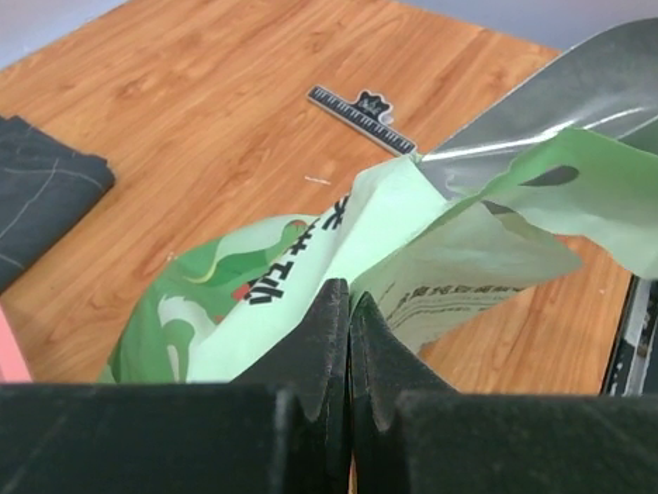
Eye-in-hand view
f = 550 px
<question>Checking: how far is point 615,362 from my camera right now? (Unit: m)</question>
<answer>Roughly 0.414 m.</answer>
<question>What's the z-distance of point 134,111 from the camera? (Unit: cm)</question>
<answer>Roughly 59.8 cm.</answer>
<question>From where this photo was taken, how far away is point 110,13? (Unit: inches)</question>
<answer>Roughly 28.8 in.</answer>
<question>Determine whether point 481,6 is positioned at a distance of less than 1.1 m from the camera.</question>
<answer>Yes.</answer>
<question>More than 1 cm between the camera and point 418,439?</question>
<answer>Yes.</answer>
